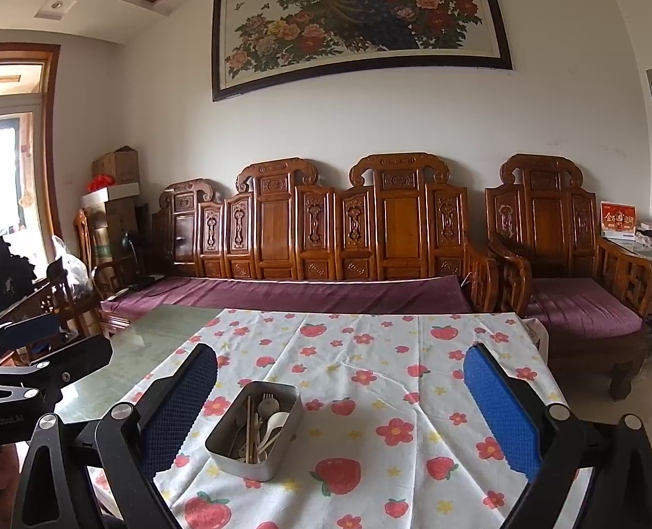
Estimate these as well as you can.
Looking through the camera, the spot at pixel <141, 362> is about 75.4 centimetres away.
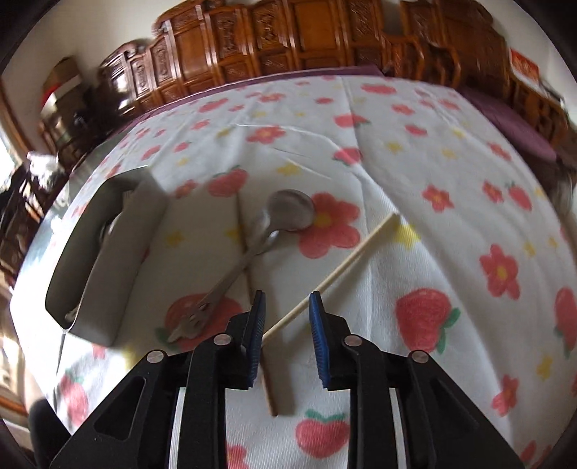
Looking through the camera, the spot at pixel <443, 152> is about 21.9 centimetres away.
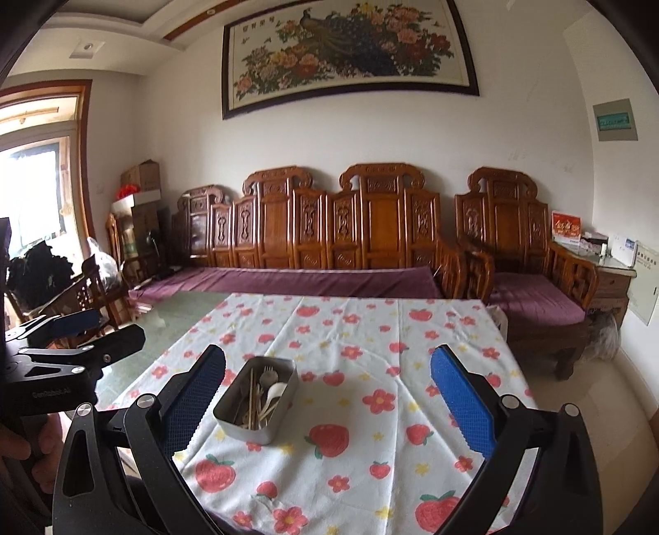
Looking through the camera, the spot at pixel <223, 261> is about 179.6 centimetres away.
